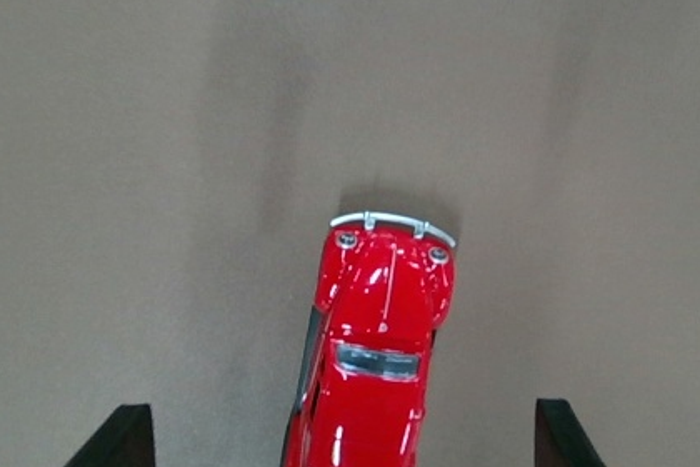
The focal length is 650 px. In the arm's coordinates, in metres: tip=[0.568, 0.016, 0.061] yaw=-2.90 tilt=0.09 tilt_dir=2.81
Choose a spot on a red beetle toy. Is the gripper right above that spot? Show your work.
Red beetle toy: at (365, 394)
Spot straight below the gripper: (346, 362)
Error right in the picture ~ 0.006 m
Error up in the picture ~ -0.011 m
Picture right, in the arm's axes = (cos(yaw), sin(yaw)) = (cos(-2.90), sin(-2.90)) = (-0.971, -0.239)
Picture up, in the arm's axes = (-sin(yaw), cos(yaw)) = (0.239, -0.971)
Move = error right * picture right + error up * picture up = 0.006 * (-0.971, -0.239) + (-0.011) * (0.239, -0.971) = (-0.008, 0.009) m
Target = tip + move = (0.568, 0.016) + (-0.008, 0.009) = (0.560, 0.025) m
Distance to move = sqrt((-0.008)**2 + 0.009**2) = 0.012 m
Lined up (within 0.02 m)? 0.012 < 0.02, so yes
